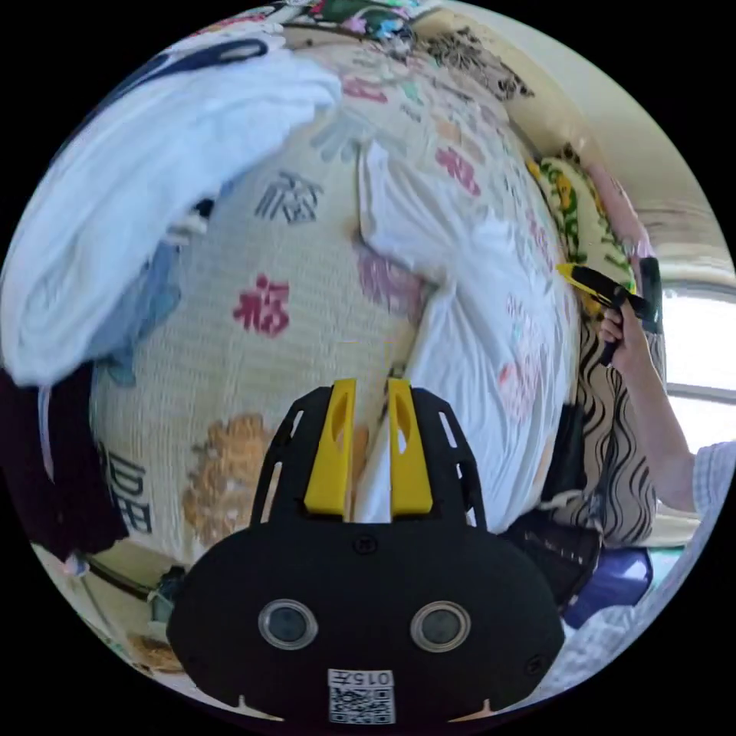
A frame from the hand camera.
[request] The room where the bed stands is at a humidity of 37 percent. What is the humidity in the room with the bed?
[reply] 37 percent
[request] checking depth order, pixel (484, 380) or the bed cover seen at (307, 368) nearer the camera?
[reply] The bed cover seen at (307, 368).
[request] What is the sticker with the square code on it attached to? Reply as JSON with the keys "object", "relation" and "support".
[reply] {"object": "sticker with square code", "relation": "on", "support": "black gripper body"}
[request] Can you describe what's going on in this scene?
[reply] A gripper is held over a bed with a patterned cover, where clothes and fabrics are lying around. At the right, a person's hand holds another black and yellow tool near a bright window. The view is round and strongly curved, as from a fisheye lens.
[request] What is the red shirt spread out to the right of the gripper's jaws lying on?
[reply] The shirt is white, and it's on the patterned bed cover.
